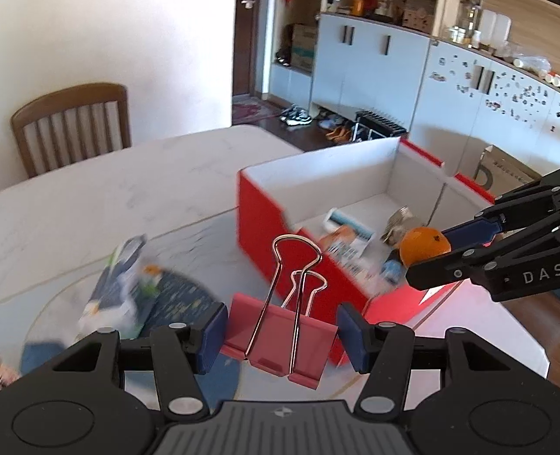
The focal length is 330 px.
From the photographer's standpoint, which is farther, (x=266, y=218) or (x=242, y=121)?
(x=242, y=121)

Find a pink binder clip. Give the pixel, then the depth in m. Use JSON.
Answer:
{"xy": [279, 344], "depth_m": 0.139}

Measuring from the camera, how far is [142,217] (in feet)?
1.468

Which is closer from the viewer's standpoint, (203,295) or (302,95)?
(203,295)

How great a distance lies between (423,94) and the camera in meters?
1.812

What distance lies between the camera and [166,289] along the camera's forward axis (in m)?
0.353

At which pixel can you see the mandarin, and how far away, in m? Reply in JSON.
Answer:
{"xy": [422, 246], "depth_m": 0.191}

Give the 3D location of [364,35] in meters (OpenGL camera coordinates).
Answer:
(0.597, 1.370, -1.982)

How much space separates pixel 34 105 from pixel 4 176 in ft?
1.046

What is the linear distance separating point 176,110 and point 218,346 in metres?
1.324

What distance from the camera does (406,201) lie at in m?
0.504

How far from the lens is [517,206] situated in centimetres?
17.0

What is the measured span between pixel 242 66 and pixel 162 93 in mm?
2126

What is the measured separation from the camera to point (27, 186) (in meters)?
0.488

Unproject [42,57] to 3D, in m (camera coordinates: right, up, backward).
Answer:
(-0.825, 0.592, -0.791)

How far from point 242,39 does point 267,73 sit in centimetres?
44.0

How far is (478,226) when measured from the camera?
188 mm

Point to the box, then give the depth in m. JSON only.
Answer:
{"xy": [260, 220], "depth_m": 0.344}

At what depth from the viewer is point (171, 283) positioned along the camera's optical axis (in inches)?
14.21

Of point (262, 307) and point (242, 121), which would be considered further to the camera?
point (242, 121)
